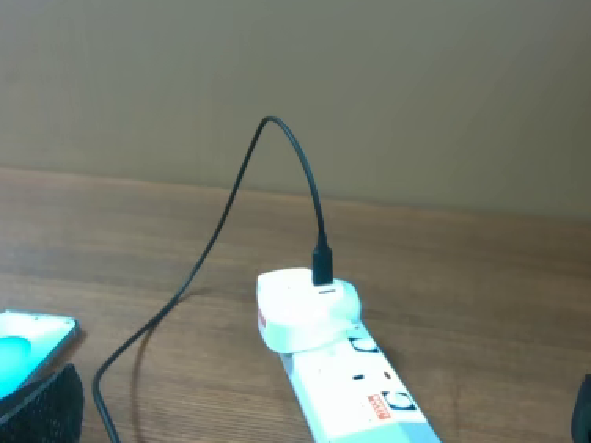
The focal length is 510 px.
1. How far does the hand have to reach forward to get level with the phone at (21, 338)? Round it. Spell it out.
Twenty-two centimetres.
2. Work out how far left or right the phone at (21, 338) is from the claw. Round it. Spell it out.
Twenty-two centimetres left.
